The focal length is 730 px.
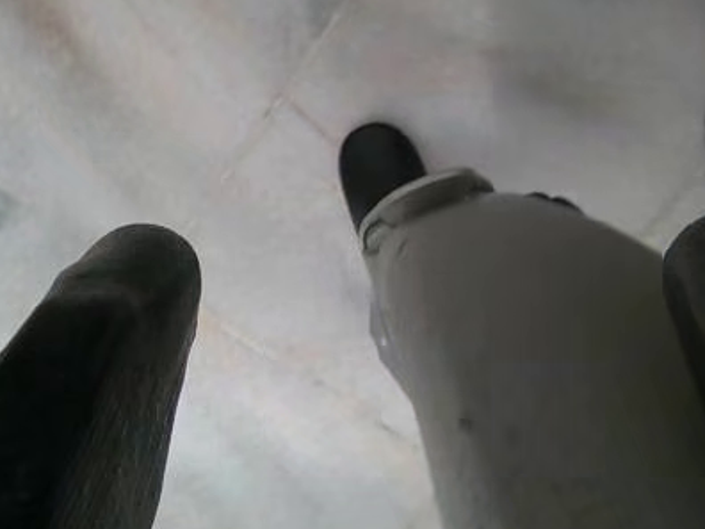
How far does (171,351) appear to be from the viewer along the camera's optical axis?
8.8cm

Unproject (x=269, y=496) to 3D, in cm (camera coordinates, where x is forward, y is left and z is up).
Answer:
(62.3, 6.9, -19.3)

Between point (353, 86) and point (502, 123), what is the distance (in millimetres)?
118

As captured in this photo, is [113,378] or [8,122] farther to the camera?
[8,122]

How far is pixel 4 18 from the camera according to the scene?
542mm

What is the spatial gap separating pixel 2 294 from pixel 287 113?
273 millimetres

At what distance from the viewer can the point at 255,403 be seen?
60.5cm

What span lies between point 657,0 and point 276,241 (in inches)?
13.50

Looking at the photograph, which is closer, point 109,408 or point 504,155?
point 109,408

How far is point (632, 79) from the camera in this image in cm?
53.6

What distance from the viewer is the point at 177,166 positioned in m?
0.563

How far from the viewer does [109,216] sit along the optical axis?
0.574m

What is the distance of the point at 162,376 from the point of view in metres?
0.084

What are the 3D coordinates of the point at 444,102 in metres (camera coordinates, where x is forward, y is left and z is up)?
(0.545, -0.070, 0.124)

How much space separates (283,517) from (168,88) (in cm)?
36.5

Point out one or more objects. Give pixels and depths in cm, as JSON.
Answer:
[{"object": "tiled floor", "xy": [77, 8], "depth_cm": 53.8}]

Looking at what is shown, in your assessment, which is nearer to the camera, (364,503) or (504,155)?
(504,155)

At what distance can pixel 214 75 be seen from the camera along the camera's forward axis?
0.546 meters
